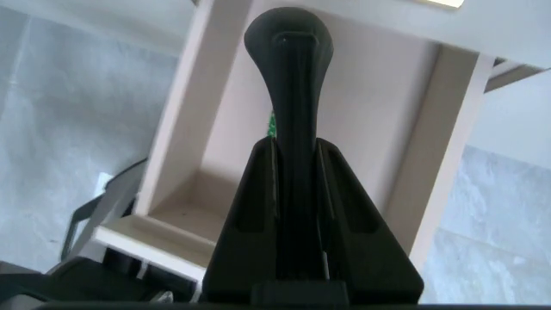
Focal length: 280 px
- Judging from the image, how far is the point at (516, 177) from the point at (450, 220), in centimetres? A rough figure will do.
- 20 centimetres
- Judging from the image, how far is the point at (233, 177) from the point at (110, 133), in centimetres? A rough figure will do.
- 65 centimetres
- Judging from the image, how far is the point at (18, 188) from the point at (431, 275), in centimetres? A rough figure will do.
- 140 centimetres
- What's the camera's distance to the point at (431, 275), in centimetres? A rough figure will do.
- 80 centimetres
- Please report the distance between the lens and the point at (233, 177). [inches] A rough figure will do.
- 19 inches
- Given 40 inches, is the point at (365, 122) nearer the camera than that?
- Yes
